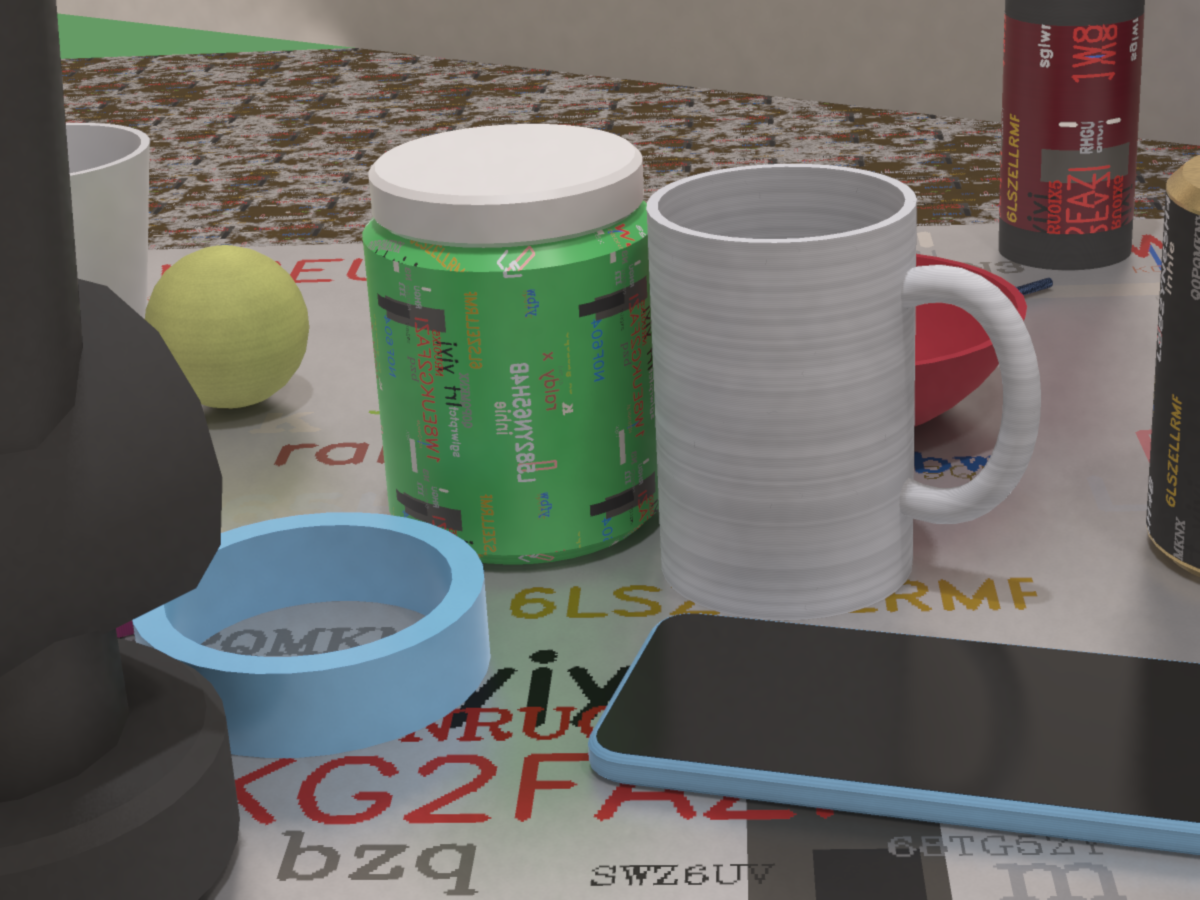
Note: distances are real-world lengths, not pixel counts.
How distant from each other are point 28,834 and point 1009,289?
39.6 cm

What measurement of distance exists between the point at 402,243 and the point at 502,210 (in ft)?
0.113

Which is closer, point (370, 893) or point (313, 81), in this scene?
point (370, 893)

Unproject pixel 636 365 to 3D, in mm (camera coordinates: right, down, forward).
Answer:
(11, -24, 608)

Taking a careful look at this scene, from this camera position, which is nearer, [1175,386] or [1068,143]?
[1175,386]

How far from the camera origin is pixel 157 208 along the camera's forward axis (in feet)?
12.964

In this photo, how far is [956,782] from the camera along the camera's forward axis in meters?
0.487

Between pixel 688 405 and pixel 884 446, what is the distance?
54mm

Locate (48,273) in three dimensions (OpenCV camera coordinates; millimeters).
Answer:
(-109, -35, 417)

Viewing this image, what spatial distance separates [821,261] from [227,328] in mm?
249

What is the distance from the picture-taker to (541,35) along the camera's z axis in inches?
189.00

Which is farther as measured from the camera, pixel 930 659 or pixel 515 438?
pixel 515 438

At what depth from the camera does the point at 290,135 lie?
4.398 metres

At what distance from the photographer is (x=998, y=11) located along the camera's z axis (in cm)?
413.7

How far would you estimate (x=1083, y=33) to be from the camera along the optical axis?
2.619 ft

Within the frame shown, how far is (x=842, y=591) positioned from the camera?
22.80 inches

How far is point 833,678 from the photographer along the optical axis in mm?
533
